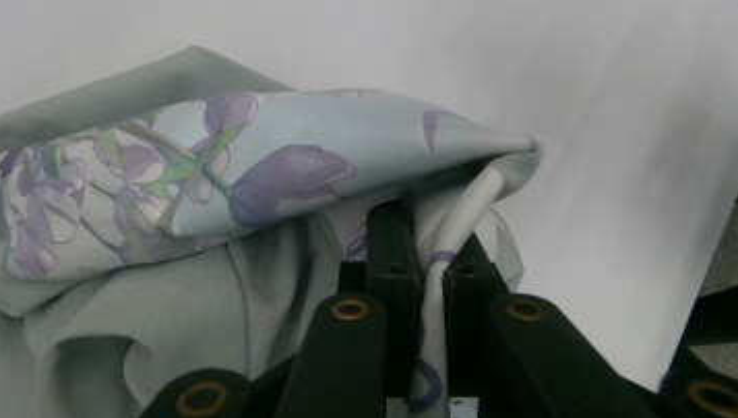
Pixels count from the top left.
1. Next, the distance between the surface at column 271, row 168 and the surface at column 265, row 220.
1.7 centimeters
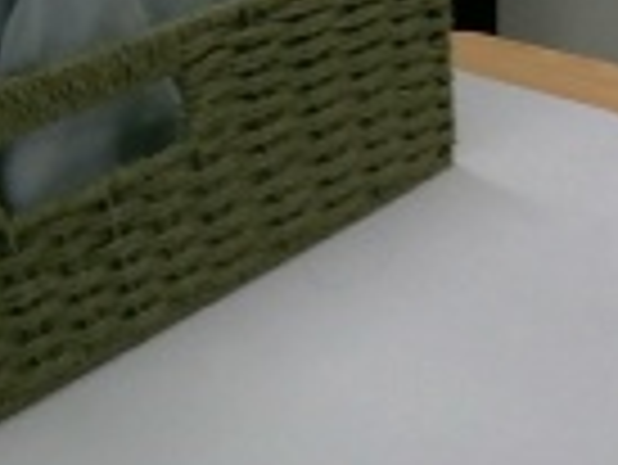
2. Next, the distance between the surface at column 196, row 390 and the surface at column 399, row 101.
16.5 centimeters
